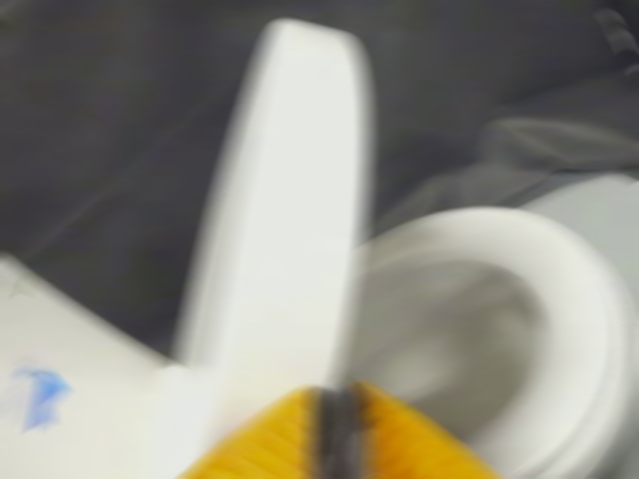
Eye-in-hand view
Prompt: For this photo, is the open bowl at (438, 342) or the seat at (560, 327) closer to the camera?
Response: seat

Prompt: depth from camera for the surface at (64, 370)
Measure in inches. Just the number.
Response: 17.4

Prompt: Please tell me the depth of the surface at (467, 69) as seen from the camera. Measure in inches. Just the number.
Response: 35.3

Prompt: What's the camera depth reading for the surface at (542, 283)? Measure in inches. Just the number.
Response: 13.9

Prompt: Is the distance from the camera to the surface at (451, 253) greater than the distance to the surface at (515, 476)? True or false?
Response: true

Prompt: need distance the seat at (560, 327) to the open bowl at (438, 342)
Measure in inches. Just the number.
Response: 7.5

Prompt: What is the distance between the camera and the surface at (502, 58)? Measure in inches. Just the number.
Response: 34.4

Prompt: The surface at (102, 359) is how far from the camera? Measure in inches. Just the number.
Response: 19.9

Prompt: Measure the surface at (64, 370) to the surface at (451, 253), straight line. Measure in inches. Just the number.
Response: 16.1

